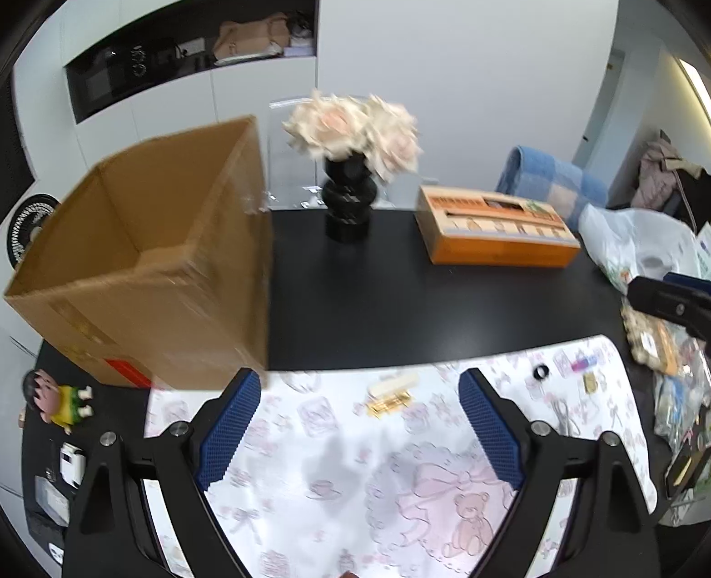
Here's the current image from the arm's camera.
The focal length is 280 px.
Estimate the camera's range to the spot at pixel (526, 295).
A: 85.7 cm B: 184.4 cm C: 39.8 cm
C

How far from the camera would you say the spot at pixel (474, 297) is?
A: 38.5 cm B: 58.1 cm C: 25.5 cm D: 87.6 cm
A

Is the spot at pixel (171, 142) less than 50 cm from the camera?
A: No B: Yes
B

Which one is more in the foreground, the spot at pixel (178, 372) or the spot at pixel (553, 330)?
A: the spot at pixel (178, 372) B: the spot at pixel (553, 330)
A

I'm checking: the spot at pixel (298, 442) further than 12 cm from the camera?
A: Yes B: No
A

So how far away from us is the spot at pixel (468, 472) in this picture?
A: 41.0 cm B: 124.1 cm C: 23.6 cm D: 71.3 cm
C

